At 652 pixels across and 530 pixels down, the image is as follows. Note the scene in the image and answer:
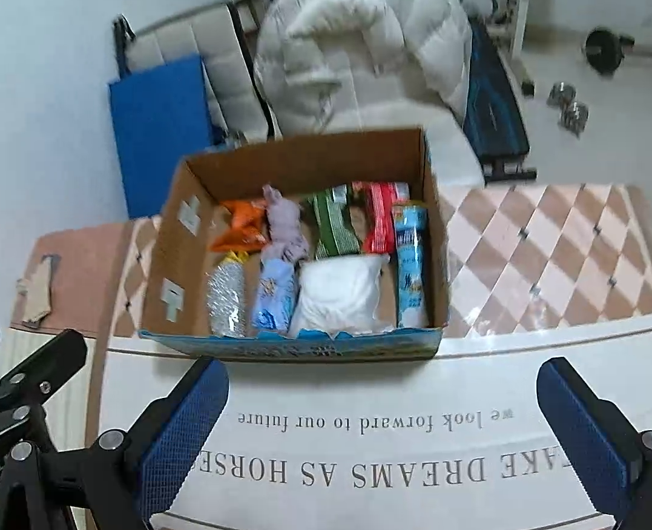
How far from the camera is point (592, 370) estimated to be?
340 mm

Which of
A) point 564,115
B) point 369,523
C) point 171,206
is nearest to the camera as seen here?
point 369,523

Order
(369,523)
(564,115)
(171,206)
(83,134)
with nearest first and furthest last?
(369,523)
(171,206)
(83,134)
(564,115)

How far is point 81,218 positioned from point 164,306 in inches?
23.81

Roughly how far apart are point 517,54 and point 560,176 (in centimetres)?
79.9

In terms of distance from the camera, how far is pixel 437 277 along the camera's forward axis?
372 mm

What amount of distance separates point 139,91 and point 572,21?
7.372ft

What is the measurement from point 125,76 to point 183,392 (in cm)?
115.7

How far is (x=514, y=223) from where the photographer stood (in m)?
0.450

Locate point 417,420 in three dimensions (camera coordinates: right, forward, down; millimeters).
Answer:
(95, 372, 171)

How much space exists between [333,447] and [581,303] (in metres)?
0.347

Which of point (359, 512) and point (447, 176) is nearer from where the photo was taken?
point (359, 512)

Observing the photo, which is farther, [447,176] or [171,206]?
[447,176]

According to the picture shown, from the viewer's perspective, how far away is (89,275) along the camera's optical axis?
22.33 inches

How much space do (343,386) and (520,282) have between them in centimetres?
25.1

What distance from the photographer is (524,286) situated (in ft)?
1.344

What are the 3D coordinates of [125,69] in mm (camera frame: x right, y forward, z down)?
(-634, 889, -571)

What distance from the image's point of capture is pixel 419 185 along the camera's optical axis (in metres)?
0.483

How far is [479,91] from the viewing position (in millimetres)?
1345

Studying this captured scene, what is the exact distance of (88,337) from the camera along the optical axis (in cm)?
51.0

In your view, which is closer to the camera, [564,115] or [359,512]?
[359,512]

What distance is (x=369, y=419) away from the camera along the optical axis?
1.261ft

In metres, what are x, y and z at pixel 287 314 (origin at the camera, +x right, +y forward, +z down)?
(-0.043, 0.411, 0.055)
